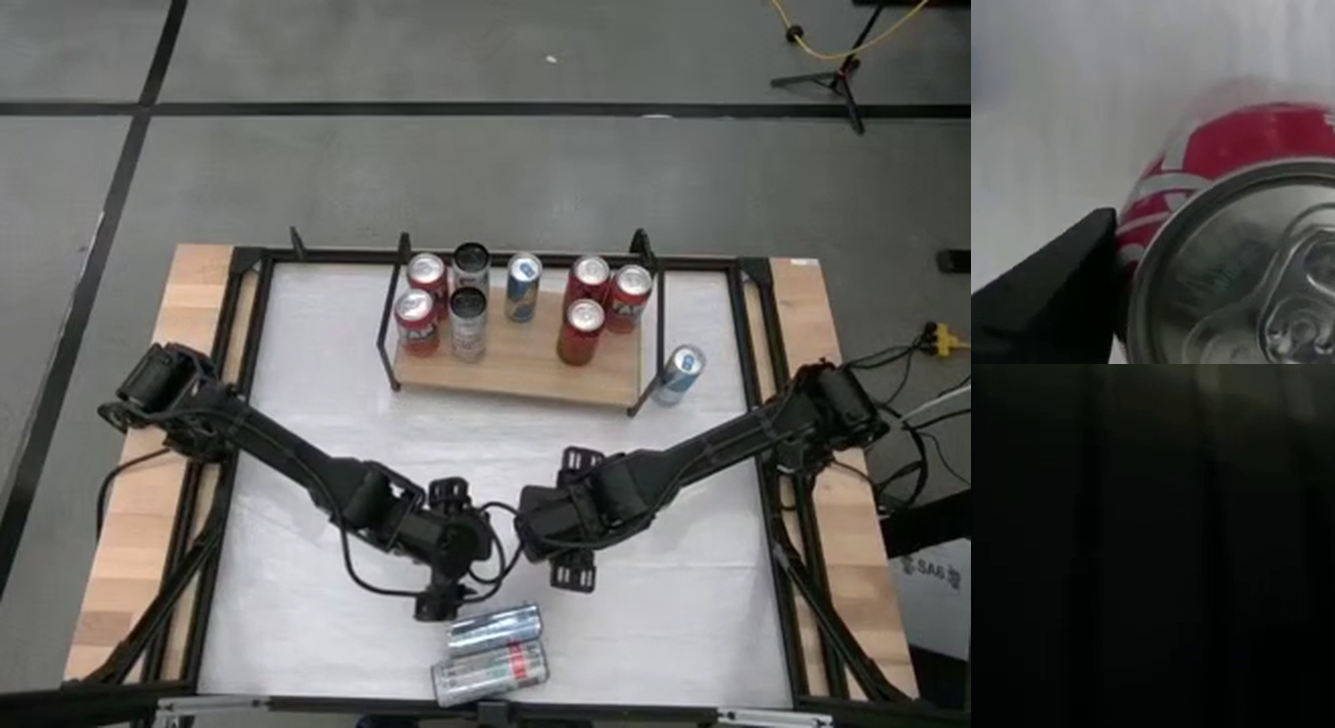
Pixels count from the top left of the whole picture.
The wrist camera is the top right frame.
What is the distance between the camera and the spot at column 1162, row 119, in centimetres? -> The spot at column 1162, row 119 sits about 19.8 centimetres away.
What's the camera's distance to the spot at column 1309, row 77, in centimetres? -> Maybe 18.9 centimetres.
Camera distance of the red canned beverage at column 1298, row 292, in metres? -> About 0.085 metres from the camera.
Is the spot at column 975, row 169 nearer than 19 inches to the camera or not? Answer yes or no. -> yes
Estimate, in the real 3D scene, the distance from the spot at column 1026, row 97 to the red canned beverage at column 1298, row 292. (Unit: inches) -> 5.6 inches or so.
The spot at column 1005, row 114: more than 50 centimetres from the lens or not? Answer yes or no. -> no
